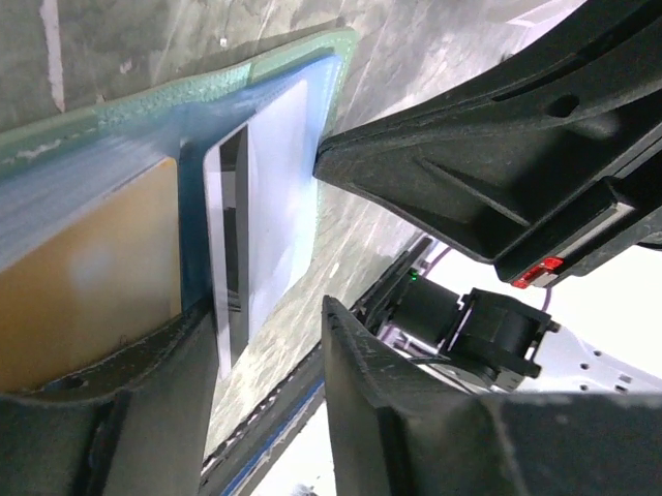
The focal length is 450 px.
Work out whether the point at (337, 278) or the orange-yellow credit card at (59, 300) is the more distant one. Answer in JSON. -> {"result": "point at (337, 278)"}
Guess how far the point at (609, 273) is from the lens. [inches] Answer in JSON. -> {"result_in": 25.9}
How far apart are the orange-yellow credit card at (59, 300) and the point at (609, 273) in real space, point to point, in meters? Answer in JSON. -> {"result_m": 0.724}
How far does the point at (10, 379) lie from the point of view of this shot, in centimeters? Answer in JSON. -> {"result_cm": 7.6}
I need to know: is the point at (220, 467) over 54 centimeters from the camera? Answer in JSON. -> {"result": false}
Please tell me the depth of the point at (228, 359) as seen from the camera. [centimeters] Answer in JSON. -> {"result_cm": 14.6}
